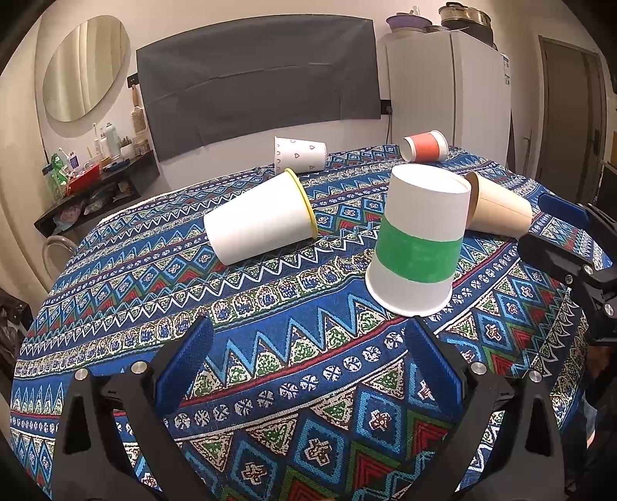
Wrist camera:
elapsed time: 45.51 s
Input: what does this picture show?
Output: A wrist-camera view of a gripper facing a handful of paper cups on a table with a patterned cloth.
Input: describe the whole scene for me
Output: Several paper cups sit on a table covered with a colorful patterned cloth, most of them tipped on their sides and one with a green band standing upside down. Black gripper fingers with blue pads reach in from the bottom, and part of another gripper shows at the right. Behind the table are a round mirror, a dark covered panel on the wall, a white fridge-like cabinet and a door.
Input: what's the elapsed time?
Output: 45.51 s
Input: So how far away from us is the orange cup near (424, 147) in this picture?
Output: 404 millimetres.
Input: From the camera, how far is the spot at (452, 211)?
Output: Looks like 113 millimetres.
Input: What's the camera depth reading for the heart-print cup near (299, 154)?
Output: It's roughly 377 millimetres from the lens.
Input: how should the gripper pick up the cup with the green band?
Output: Grip it gently from both sides around the band so the thin wall doesn't crush.
